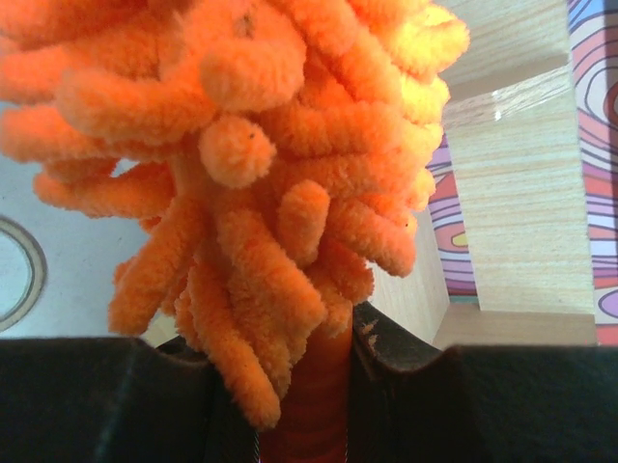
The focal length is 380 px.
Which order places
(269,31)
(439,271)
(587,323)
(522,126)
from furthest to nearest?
(439,271), (587,323), (522,126), (269,31)

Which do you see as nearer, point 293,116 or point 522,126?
point 293,116

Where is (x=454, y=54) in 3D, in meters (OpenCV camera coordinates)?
(0.032, -0.039, 0.082)

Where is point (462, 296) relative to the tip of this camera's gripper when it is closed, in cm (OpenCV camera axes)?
(27.7, 9.2, 53.3)

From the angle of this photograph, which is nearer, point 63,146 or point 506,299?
point 63,146

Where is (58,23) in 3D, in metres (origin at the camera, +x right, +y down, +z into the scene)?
(-0.041, -0.035, 0.062)

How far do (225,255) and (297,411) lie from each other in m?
0.045

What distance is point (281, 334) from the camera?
7.2cm

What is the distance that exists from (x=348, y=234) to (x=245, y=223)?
2.0 cm

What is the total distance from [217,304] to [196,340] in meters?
0.011

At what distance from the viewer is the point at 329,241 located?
7.9cm

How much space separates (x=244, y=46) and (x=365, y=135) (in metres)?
0.025

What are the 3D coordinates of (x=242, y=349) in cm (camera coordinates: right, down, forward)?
(-1.2, 2.1, 6.9)

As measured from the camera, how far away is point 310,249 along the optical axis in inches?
2.87

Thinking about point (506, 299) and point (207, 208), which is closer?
point (207, 208)

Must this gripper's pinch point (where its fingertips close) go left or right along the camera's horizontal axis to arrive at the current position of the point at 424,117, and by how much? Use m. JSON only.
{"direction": "right", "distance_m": 0.027}

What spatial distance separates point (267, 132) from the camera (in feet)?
0.219

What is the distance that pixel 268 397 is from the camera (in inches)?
2.64

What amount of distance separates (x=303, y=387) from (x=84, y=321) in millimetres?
315

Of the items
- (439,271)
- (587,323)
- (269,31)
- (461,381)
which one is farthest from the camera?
(439,271)

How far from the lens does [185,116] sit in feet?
0.198

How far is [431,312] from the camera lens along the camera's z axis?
31.8 centimetres

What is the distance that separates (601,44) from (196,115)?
56.5 centimetres

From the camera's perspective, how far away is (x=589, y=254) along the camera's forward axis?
0.894 ft

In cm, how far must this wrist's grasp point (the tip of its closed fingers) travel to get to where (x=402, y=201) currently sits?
7.3

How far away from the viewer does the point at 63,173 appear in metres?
0.071

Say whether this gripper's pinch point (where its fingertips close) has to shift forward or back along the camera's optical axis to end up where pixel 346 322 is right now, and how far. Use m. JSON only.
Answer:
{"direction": "back", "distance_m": 0.065}
